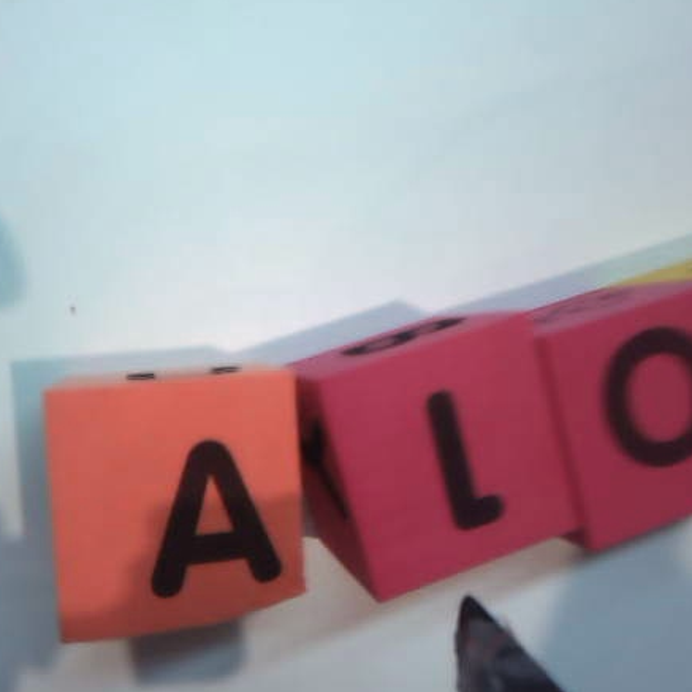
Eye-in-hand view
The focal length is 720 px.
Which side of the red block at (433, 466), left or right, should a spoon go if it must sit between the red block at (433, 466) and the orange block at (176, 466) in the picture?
Left
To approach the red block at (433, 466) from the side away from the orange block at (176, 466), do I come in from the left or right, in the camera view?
Right
